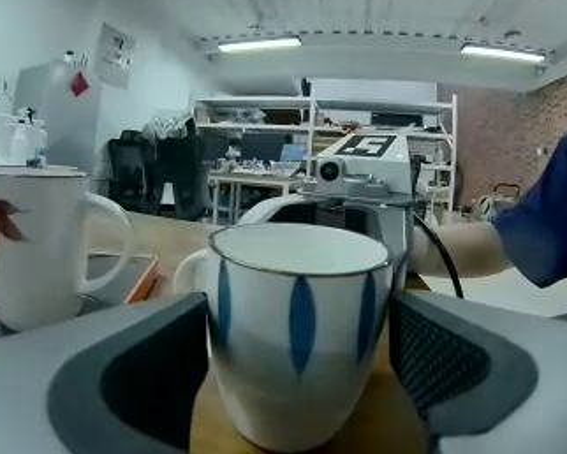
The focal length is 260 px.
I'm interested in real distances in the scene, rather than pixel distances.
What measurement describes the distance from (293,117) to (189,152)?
2873mm

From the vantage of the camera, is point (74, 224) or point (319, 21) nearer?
point (74, 224)

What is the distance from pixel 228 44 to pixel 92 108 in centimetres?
221.0

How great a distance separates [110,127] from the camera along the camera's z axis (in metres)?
2.39

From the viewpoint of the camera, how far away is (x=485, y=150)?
4289 millimetres

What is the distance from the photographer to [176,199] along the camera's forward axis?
1880 mm

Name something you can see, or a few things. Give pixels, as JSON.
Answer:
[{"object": "striped cup", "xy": [300, 331]}]

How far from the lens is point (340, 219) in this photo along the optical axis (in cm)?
21.9

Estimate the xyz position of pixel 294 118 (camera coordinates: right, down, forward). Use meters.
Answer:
(0.189, -1.811, 4.200)

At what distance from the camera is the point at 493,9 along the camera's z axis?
6.207 ft

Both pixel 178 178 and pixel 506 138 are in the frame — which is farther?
pixel 506 138

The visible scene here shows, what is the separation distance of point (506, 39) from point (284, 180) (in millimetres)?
3735

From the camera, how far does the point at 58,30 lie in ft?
5.11

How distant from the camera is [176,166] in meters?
1.80

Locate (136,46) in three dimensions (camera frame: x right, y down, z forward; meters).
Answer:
(-1.737, -1.985, 2.378)

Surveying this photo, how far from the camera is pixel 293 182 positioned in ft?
9.07

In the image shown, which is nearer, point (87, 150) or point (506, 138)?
point (87, 150)

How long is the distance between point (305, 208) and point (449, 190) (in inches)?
143.24
